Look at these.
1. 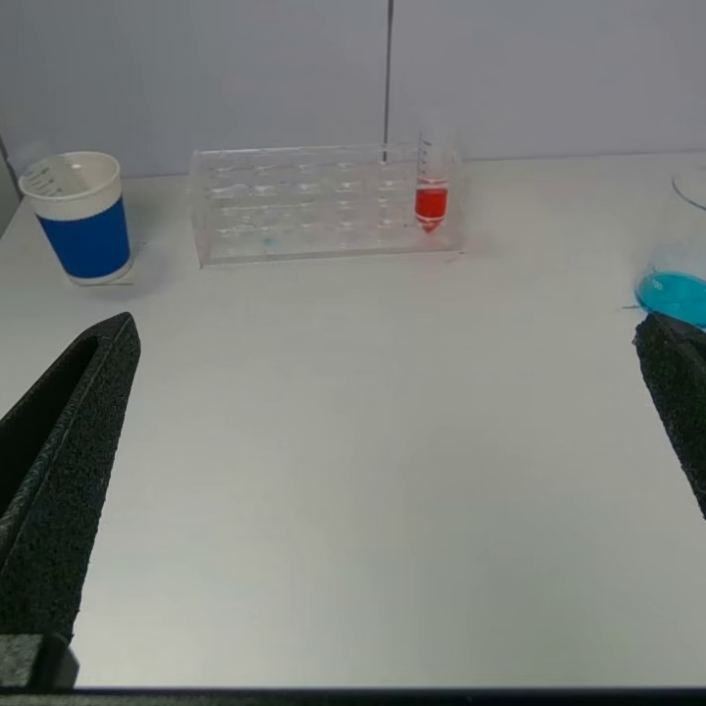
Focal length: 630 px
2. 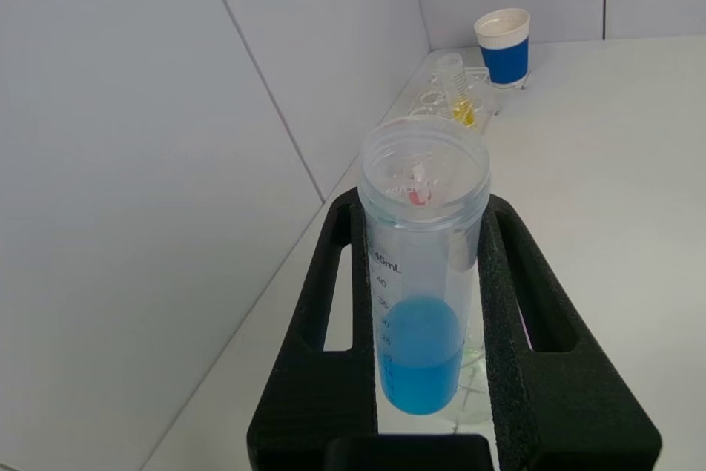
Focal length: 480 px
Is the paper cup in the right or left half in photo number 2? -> right
